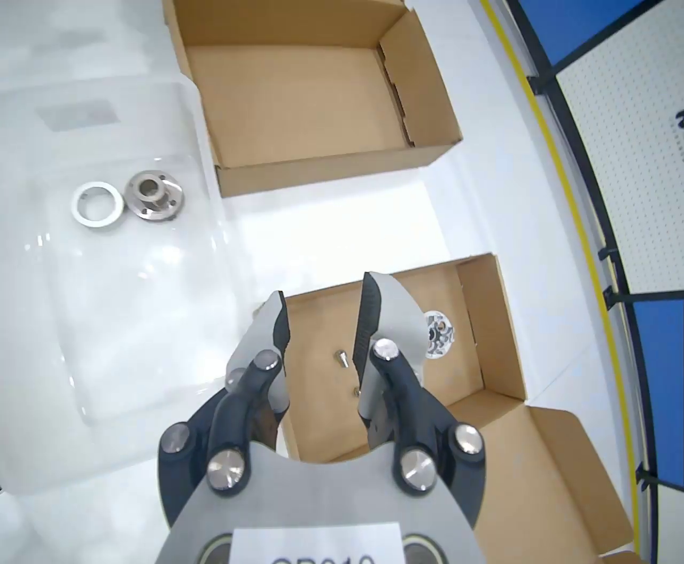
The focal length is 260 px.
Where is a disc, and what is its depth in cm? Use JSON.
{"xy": [440, 334], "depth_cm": 31.3}
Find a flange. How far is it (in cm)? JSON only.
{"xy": [154, 194], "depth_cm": 26.6}
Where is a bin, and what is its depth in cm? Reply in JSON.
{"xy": [133, 331], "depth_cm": 26.0}
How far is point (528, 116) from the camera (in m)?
1.45
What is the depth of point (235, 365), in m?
0.09
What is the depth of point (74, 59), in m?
0.26
